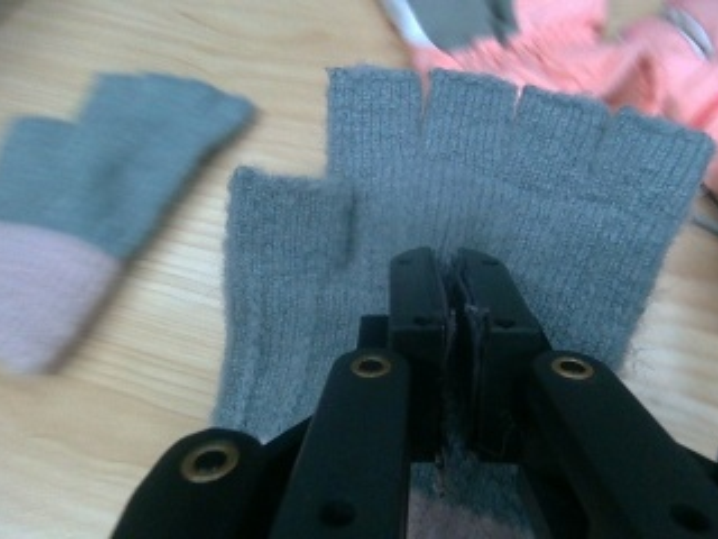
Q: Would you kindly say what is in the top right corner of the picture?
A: It is a bunched-up piece of pink, fabric-like material.
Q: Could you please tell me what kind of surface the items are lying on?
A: They are lying on a light surface with a wood-grain look.
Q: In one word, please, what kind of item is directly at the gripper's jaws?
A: Glove
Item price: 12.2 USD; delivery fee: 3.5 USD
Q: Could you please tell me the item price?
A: The item price is 12.2 USD.
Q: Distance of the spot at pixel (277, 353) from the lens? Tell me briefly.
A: 14.4cm, roughly.
